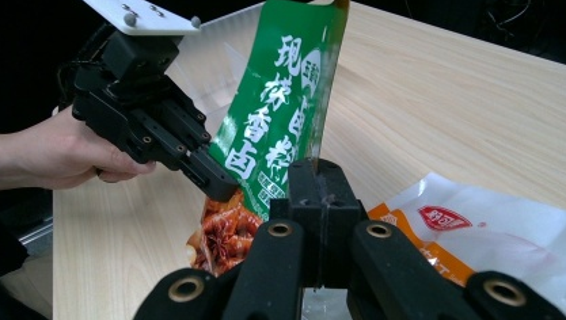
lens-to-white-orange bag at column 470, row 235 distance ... 8 inches
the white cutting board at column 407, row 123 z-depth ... not found
